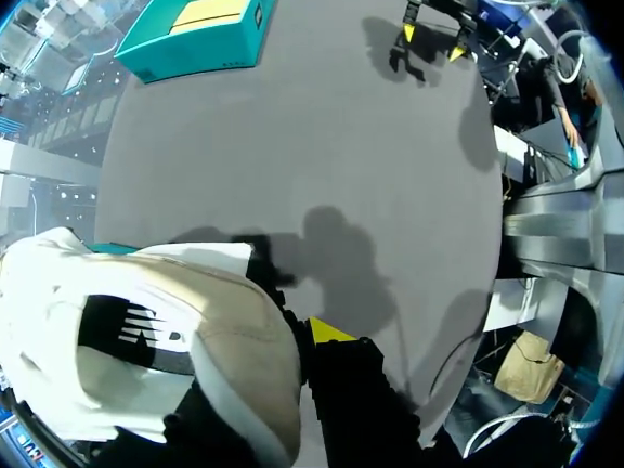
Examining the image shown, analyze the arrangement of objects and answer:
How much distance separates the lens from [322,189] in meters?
0.39

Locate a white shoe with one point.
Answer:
[144,345]

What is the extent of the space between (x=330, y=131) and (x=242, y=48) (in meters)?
0.24

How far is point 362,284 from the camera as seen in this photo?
0.40 metres

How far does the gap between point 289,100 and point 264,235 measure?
0.26 m

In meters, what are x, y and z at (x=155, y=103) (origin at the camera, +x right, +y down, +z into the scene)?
(-0.350, -0.300, 0.367)

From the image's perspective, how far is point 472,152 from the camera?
411mm

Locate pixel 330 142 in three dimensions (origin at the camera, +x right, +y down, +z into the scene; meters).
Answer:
(0.036, -0.166, 0.393)

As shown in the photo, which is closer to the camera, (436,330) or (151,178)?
(151,178)

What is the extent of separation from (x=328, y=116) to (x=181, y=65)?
34.4 cm

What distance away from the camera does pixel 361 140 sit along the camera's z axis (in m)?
0.40

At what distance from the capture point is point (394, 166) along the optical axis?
0.40m

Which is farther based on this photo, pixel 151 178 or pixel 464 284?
pixel 464 284

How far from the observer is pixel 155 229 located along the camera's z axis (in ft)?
1.24

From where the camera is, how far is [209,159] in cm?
38.1

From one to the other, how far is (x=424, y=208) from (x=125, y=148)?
65.6 centimetres

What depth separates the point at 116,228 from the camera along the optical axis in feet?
1.21
